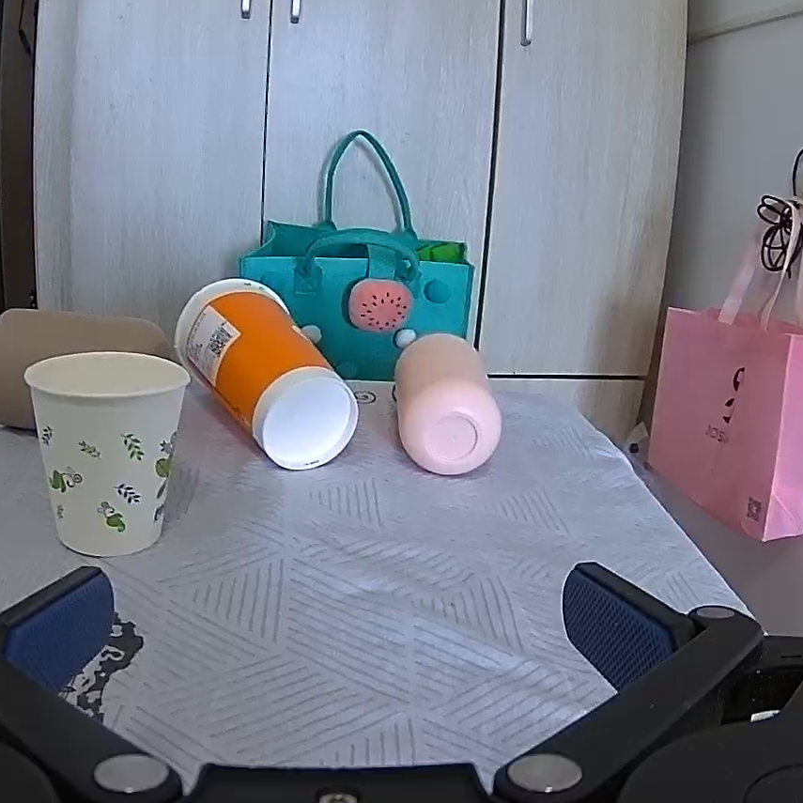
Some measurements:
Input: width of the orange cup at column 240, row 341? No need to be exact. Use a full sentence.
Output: The true width of the orange cup at column 240, row 341 is 6cm.
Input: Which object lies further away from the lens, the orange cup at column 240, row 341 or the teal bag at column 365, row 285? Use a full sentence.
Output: Of the pair the orange cup at column 240, row 341 and the teal bag at column 365, row 285, the one farther out is the teal bag.
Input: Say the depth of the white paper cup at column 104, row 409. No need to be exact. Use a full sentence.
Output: The white paper cup at column 104, row 409 has a depth from the camera of 27cm.
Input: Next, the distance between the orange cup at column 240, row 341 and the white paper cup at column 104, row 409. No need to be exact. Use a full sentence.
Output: distance from the orange cup at column 240, row 341 to the white paper cup at column 104, row 409 is roughly 16cm
